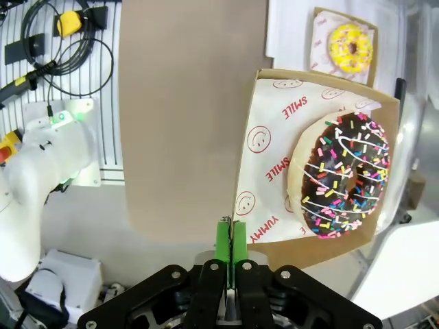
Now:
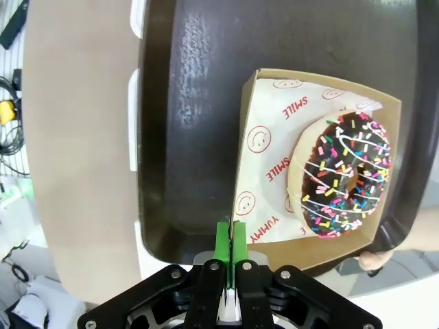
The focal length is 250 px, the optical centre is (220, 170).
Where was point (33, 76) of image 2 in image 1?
out of view
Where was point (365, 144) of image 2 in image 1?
moved
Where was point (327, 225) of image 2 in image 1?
moved
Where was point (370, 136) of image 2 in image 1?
moved
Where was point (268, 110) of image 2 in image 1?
moved
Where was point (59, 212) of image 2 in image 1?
[152, 114]
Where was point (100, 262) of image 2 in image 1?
[194, 179]
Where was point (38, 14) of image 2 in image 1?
out of view
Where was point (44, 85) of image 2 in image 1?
out of view
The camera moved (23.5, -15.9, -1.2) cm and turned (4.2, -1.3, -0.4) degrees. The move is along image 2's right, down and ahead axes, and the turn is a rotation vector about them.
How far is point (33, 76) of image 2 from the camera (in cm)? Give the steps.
In image 1: out of view, so can't triangulate
Estimated depth: about 36.1 cm
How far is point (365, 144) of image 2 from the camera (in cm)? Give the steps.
In image 1: it moved, so can't triangulate
Estimated depth: about 14.8 cm
